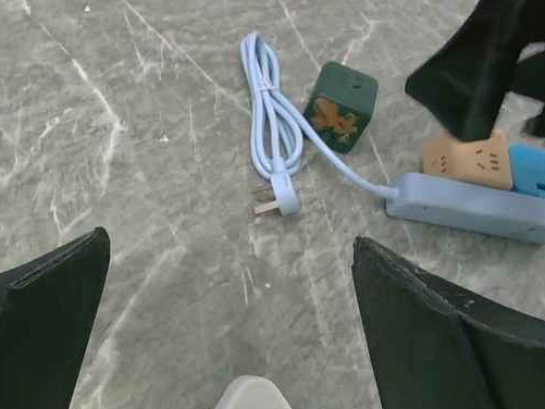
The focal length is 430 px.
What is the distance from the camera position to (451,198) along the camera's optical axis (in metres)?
0.363

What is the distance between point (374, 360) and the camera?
0.415ft

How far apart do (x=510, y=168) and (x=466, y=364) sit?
38.1 cm

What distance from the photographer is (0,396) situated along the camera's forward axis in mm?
84

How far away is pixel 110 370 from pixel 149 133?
200 millimetres

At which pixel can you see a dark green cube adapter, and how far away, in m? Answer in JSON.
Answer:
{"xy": [341, 110], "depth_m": 0.381}

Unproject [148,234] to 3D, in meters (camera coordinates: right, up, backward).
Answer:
(-0.094, -0.023, -0.319)

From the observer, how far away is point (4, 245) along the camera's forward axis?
11.19 inches

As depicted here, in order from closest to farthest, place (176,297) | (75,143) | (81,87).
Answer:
1. (176,297)
2. (75,143)
3. (81,87)

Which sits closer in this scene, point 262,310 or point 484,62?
point 484,62

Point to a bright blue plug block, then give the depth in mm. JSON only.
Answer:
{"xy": [543, 175], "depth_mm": 410}

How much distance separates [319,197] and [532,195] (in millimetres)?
194

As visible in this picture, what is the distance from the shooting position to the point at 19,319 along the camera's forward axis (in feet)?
0.296

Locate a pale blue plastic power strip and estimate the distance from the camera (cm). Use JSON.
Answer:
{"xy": [482, 209], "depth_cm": 36.8}

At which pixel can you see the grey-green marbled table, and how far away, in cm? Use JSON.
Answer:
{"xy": [63, 93], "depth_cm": 37.0}

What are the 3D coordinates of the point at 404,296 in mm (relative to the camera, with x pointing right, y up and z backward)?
(31, -22, -103)

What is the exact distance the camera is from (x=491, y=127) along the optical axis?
0.751 ft

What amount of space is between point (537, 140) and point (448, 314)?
53.5 centimetres

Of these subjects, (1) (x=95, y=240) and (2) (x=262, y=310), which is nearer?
(1) (x=95, y=240)

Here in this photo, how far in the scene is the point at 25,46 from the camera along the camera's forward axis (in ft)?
1.274

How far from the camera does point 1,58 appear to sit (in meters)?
0.372

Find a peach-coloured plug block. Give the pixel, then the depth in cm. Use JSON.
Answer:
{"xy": [467, 158], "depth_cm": 37.5}

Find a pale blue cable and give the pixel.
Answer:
(269, 103)
